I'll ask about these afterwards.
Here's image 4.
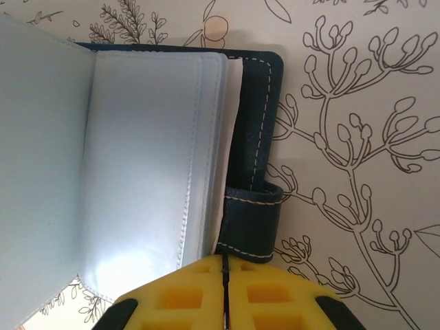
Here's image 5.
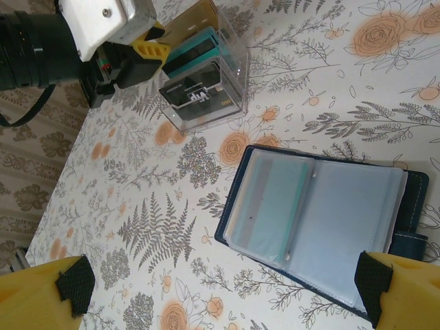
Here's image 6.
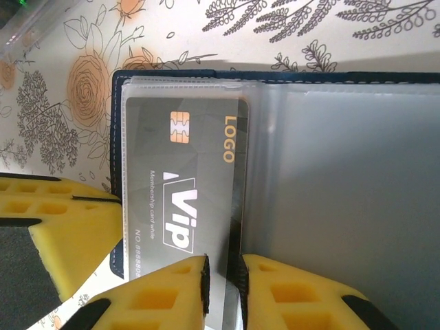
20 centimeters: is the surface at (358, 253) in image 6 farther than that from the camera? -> No.
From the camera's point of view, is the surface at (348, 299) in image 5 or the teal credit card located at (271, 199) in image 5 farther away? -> The teal credit card located at (271, 199) in image 5.
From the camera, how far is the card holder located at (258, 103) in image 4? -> About 8.3 centimeters.
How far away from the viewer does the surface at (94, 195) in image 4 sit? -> About 10.3 centimeters.
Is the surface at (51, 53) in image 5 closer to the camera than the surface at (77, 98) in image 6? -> No.
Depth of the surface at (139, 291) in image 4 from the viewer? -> About 6.6 centimeters.
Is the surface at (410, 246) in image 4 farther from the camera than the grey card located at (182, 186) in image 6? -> No.
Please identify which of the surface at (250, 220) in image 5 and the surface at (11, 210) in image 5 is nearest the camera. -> The surface at (250, 220) in image 5.
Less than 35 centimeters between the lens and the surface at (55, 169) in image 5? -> No.
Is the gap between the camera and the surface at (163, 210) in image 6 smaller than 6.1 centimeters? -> No.
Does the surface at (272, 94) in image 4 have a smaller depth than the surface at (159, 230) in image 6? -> Yes.
